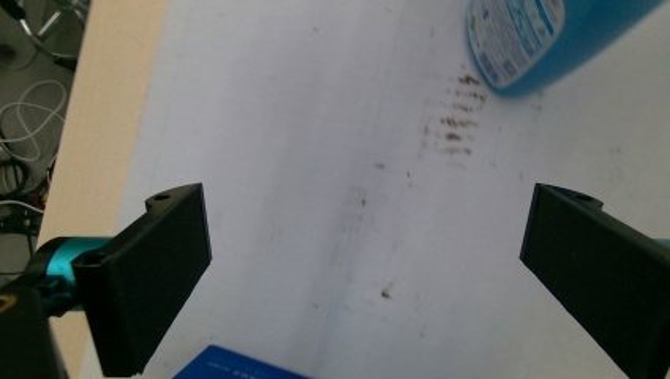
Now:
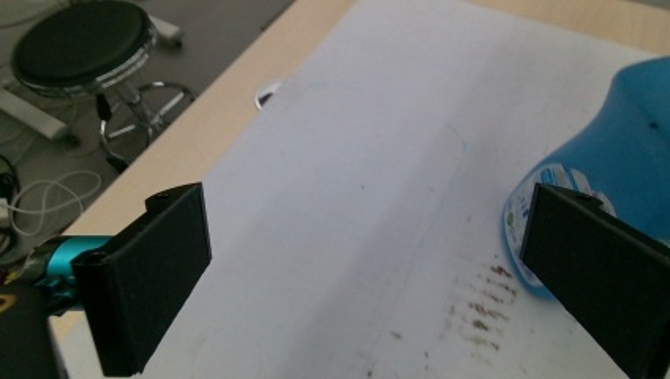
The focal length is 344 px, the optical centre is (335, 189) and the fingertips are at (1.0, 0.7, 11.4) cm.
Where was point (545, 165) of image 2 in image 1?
out of view
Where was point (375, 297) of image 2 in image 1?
[353, 139]
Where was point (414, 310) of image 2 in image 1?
[391, 140]
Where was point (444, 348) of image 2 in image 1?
[423, 165]
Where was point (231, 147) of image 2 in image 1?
[163, 24]
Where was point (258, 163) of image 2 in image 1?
[199, 35]
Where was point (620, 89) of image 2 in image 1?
out of view
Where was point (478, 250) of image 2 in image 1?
[444, 64]
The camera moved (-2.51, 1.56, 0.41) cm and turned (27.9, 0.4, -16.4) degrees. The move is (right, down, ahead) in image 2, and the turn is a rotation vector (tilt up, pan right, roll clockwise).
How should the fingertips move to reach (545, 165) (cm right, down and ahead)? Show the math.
In image 1: out of view, so can't triangulate
Depth by eye ≈ 22.1 cm
Right of the camera ≈ 13.7 cm
Down from the camera ≈ -1.6 cm
From the fingertips = (right, down, depth) - fingertips = (13.7, -1.6, 22.1) - (1.0, 0.7, 11.4) = (12.7, -2.3, 10.7) cm
Would closing now pinch that exact spot? no
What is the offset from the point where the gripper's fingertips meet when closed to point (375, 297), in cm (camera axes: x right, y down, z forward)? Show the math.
In image 1: (353, 139)
Lens distortion: small
Corrected for the turn = (353, 139) rotated by (-27.9, -0.4, 16.4) degrees = (340, 317)
Disparity in x = 340 - 375 = -35 px
Pixels from centre = 340 - 335 = 5 px
Depth = (focal length × move right - pixels from centre × move ahead) / disparity = (344 × (-2.51) - 5 × 0.41) / (-35) = (-863.44 - 2.05) / (-35) = -865.49 / (-35) = 24.7 cm
Right of the camera = (x - centre x) × depth / focal length = (375 - 335) × 24.7 / 344 = 2.9 cm
Down from the camera = (y - centre y) × depth / focal length = (297 - 189) × 24.7 / 344 = 7.8 cm
From the fingertips = (right, down, depth) - fingertips = (2.9, 7.8, 24.7) - (1.0, 0.7, 11.4) = (1.9, 7.1, 13.3) cm
Would closing now pinch that exact spot? no
